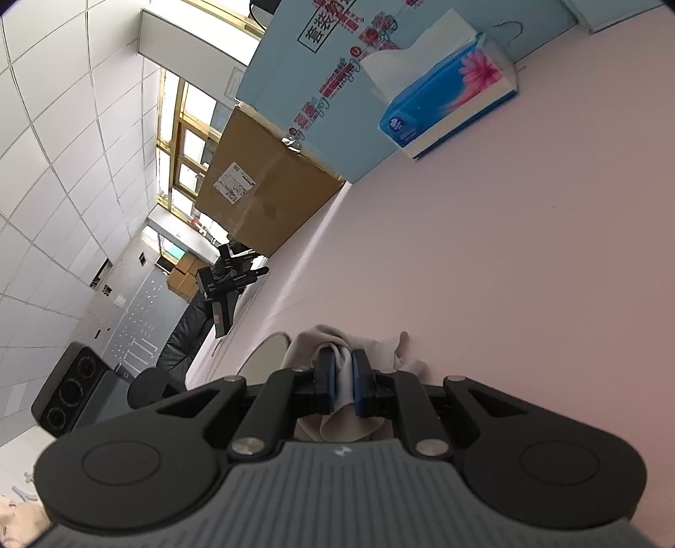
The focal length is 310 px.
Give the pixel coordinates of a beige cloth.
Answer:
[341, 401]

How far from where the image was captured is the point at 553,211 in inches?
5.00

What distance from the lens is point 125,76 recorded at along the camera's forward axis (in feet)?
6.010

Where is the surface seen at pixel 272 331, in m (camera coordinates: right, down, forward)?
(-0.093, 0.072, 0.422)

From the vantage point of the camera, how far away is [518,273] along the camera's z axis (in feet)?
0.425

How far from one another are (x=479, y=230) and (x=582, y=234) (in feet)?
0.237

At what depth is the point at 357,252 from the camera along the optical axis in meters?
0.324

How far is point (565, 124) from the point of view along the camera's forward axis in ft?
0.474

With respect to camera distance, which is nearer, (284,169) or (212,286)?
(284,169)

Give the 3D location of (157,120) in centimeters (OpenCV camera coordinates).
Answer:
(-218.0, -190.2, 294.3)

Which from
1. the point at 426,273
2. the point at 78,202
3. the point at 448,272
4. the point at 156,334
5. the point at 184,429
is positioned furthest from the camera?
the point at 156,334

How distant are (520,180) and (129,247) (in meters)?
5.853

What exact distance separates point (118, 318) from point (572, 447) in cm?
570.2

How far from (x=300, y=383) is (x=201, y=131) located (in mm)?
3854

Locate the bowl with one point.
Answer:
[266, 354]

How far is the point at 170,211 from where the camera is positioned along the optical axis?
4748 mm

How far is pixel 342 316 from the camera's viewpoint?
0.866ft

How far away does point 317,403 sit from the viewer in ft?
0.293

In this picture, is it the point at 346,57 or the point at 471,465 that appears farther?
the point at 346,57
